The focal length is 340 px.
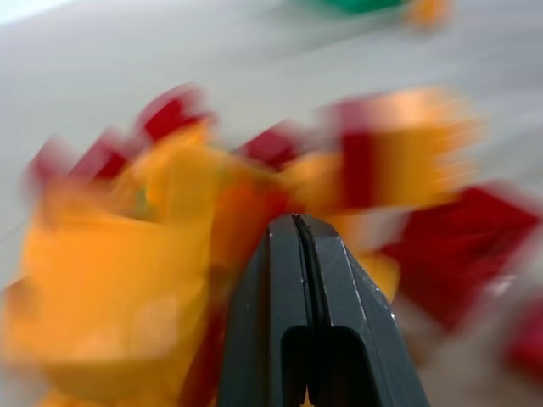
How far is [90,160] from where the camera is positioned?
0.162m

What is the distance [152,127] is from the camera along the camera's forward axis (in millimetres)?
173

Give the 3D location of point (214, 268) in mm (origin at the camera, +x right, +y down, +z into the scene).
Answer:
(-17, 19, 99)

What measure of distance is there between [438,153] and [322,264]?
0.063 m

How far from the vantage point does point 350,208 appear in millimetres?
113

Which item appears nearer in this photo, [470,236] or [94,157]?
[470,236]

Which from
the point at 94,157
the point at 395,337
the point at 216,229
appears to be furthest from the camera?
the point at 94,157

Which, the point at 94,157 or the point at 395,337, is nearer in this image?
the point at 395,337

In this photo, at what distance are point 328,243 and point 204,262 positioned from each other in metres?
0.042

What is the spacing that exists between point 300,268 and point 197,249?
4.3 centimetres

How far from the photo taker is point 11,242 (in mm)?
170

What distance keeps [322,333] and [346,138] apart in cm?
6.4

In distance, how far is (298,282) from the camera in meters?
0.065

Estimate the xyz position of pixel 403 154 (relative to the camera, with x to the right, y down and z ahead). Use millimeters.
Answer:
(41, -16, 103)

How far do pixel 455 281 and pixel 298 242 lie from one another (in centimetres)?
6.7

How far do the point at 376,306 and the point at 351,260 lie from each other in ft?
0.037

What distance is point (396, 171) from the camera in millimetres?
105

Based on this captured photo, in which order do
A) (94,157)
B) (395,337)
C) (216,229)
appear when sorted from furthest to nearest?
(94,157) > (216,229) > (395,337)

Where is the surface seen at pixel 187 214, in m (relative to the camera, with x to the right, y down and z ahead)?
(-0.026, 0.003, 0.105)

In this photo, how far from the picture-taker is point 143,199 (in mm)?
115

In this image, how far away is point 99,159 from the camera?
16.1 centimetres

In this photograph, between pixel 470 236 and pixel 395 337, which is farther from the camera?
pixel 470 236

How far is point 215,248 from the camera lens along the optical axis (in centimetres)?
10.2
